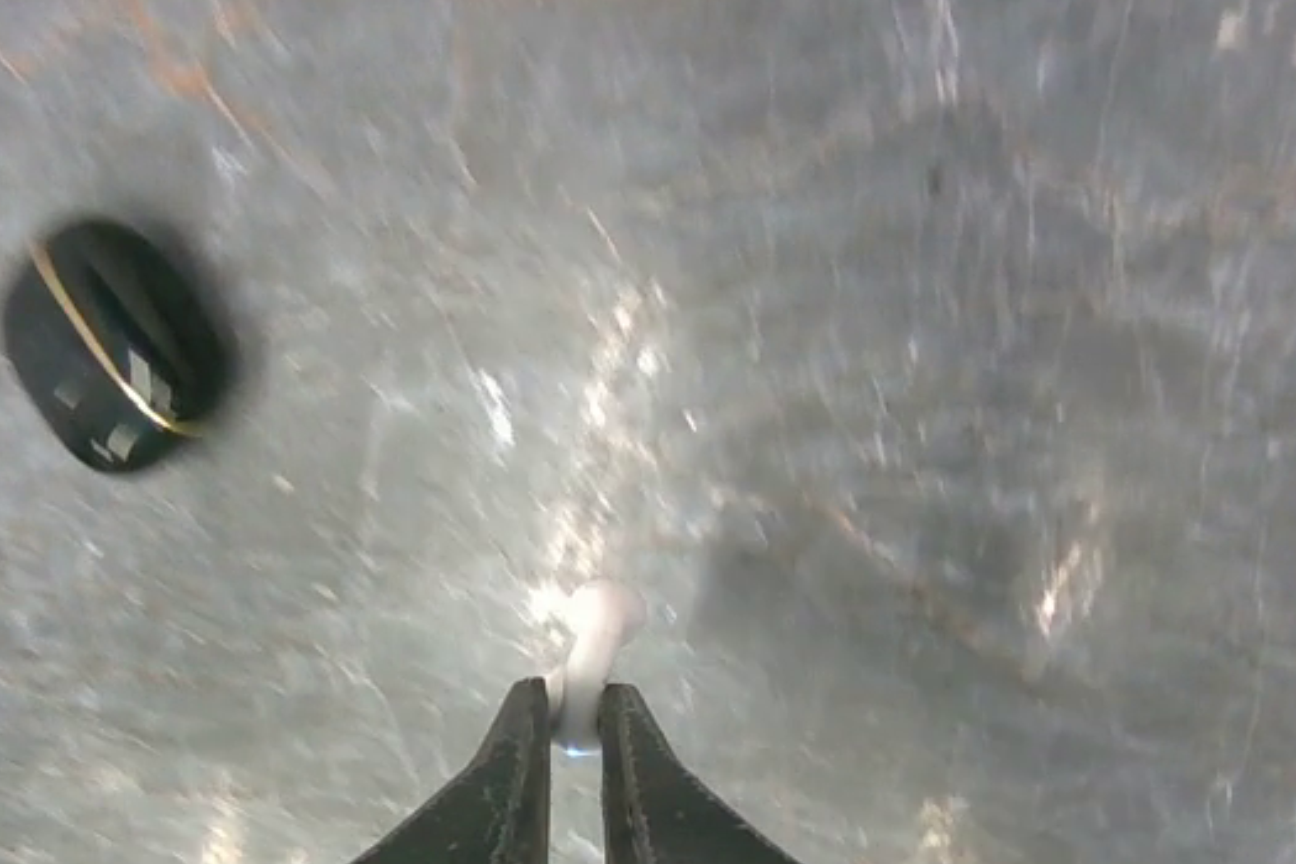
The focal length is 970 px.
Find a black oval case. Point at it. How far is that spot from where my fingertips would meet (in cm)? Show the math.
Where the fingertips would meet: at (580, 707), depth ≈ 14.9 cm
Black oval case: at (117, 349), depth ≈ 19.8 cm
Ahead = object depth − fingertip depth = 19.8 − 14.9 = 4.9 cm
Right of the fingertips ≈ -9.7 cm
Down from the fingertips ≈ -6.7 cm
Total distance = √(ahead² + right² + down²) = √(4.9² + (-9.7)² + (-6.7)²) = 12.8 cm
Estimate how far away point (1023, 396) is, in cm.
16.1
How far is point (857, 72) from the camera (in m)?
0.159
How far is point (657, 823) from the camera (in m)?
0.091
